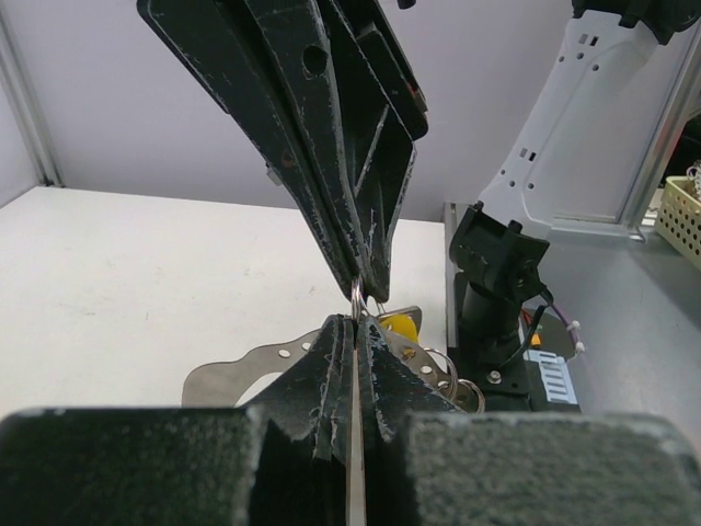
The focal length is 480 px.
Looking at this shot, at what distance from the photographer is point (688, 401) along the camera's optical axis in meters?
0.469

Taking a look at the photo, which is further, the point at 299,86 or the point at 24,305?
the point at 24,305

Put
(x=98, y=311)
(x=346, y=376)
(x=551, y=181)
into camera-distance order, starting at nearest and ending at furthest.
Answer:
(x=346, y=376) < (x=551, y=181) < (x=98, y=311)

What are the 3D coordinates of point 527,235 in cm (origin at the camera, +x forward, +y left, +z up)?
(44.2, -16.6, 2.6)

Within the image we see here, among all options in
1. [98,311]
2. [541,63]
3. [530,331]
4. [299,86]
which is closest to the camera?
[299,86]

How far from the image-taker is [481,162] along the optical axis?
2.477 feet

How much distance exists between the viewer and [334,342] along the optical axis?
0.115 metres

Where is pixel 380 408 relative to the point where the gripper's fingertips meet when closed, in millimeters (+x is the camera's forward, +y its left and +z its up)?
(-73, -3, -4)

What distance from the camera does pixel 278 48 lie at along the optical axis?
0.147m

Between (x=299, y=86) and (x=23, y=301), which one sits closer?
(x=299, y=86)

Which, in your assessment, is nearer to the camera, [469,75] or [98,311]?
[98,311]

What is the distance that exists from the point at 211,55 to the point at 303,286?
46.4cm

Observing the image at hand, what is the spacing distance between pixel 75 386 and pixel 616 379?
1.812ft

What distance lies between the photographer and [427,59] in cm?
68.5

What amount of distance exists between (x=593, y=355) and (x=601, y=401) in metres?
0.067

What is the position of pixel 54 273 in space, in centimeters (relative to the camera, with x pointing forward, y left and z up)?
(62.2, 38.5, -1.4)

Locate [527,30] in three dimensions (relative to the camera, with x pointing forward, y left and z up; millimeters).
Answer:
(640, -241, 317)

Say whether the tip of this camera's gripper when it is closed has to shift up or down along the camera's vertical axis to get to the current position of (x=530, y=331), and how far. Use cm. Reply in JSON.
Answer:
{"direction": "down", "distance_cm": 5.5}

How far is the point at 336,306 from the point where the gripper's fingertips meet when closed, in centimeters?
42.9

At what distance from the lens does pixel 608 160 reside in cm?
71.4

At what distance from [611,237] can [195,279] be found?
0.624 meters

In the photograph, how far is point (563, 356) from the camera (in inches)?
20.42

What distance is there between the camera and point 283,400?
8.0cm

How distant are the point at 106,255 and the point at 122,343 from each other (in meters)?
0.188

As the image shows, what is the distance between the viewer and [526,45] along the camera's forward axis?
0.651 meters

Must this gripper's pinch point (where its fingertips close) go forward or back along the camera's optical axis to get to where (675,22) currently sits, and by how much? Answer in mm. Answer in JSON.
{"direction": "forward", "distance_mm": 219}

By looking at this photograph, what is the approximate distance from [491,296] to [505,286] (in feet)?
0.105
